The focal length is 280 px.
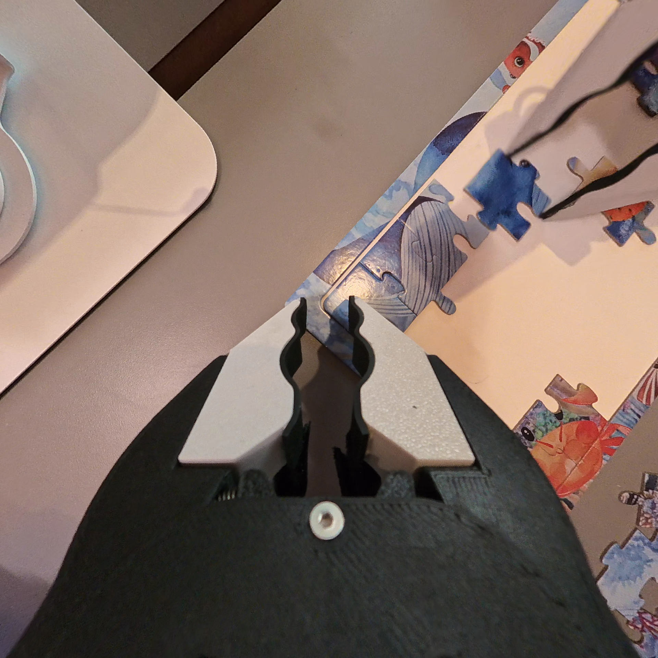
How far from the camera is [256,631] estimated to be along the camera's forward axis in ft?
0.125

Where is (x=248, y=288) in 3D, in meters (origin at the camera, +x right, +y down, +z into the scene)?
(-0.045, -0.022, 0.154)

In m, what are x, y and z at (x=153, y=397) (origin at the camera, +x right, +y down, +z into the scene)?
(-0.095, 0.037, 0.149)

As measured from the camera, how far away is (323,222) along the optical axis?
0.158 meters

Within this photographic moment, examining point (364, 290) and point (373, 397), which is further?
point (364, 290)

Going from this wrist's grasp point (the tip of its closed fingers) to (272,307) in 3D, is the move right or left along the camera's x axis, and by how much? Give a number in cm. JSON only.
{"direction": "left", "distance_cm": 3.2}

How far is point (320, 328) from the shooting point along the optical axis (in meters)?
0.158

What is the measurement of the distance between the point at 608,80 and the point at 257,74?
0.167 metres

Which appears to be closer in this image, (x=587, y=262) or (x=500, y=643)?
(x=500, y=643)

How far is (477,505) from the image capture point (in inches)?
2.15

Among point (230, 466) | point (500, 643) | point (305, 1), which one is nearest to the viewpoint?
point (500, 643)

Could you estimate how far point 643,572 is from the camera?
178 mm

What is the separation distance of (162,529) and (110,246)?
14.7 centimetres

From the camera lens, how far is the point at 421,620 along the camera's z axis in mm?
39

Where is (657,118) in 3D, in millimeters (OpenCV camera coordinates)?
(212, -136, 178)

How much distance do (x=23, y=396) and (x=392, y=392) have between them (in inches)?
7.36

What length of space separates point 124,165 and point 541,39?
0.256 metres

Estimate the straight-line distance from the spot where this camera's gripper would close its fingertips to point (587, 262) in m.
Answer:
0.167

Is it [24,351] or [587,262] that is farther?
[587,262]

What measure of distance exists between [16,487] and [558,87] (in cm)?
33.2

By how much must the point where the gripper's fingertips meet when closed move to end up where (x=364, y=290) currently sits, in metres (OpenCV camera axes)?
(0.020, -0.007, 0.009)

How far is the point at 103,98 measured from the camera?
0.468 ft

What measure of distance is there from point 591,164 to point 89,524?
11.03 inches

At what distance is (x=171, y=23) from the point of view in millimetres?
149

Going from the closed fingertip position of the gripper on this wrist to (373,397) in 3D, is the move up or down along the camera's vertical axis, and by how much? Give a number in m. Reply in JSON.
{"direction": "down", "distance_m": 0.035}

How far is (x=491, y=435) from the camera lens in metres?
0.068

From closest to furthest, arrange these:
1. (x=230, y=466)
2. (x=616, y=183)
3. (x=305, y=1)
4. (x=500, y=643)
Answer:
1. (x=500, y=643)
2. (x=230, y=466)
3. (x=616, y=183)
4. (x=305, y=1)
